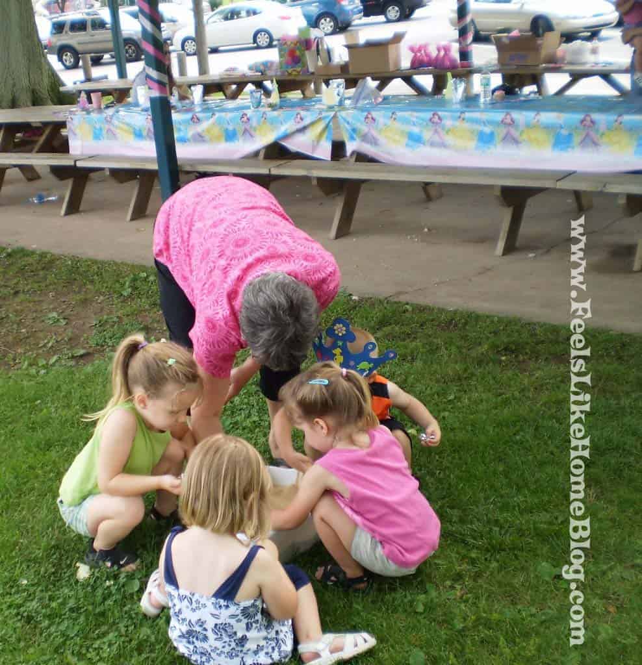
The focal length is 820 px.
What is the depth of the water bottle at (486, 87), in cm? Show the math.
Edge pixels: (485, 72), (486, 103)
Physical size: about 22.6 cm
Size in the image = sqrt((486 - 485)^2 + (103 - 72)^2) = 31 px
Distance = focal length * physical size / size in the image = 820 * 22.6 / 31 = 597.8 cm
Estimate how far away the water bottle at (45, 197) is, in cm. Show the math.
Edge pixels: (29, 198), (58, 198)
Physical size: about 30.0 cm
Size in the image = 58 - 29 = 29 px
Distance = focal length * physical size / size in the image = 820 * 30.0 / 29 = 848.3 cm
